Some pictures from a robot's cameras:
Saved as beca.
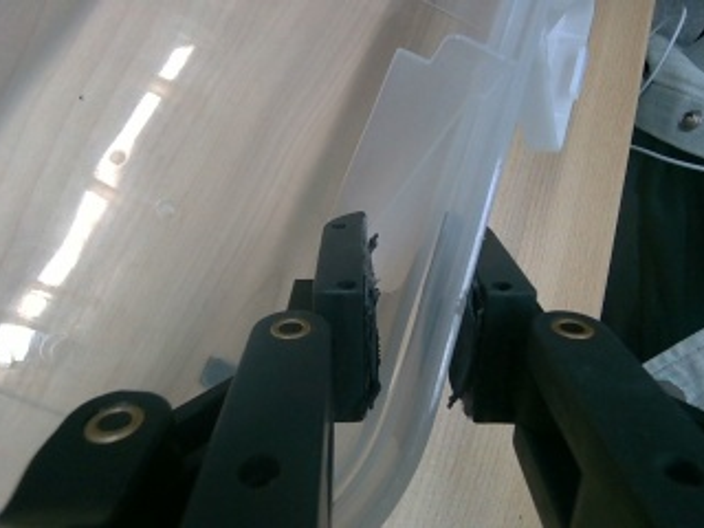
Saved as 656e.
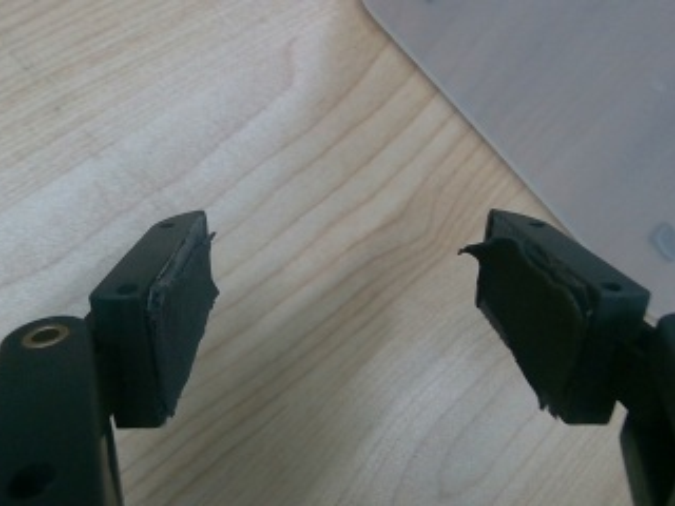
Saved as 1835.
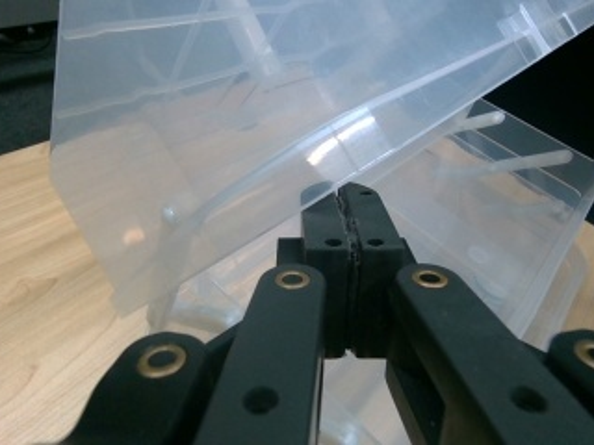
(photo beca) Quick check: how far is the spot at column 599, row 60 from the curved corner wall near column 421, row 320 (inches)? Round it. 8
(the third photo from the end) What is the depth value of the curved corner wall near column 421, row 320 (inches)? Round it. 3
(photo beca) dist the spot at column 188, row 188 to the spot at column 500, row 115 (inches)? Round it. 5
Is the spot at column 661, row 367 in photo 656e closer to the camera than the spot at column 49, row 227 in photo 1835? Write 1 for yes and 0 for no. 1
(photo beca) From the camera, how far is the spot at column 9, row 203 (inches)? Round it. 6
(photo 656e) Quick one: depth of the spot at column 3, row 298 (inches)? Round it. 4
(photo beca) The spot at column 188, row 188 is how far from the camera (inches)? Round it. 7
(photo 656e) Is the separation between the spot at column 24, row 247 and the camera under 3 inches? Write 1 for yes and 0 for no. 0
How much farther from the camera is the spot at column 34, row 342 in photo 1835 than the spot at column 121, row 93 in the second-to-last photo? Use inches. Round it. 7
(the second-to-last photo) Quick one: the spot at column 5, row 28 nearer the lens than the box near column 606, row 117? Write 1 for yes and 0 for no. 1
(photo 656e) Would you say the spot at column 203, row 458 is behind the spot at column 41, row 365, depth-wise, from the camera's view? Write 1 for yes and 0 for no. 1
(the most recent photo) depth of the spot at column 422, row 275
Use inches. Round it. 3
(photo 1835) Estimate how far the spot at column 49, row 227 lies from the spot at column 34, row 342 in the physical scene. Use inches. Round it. 5
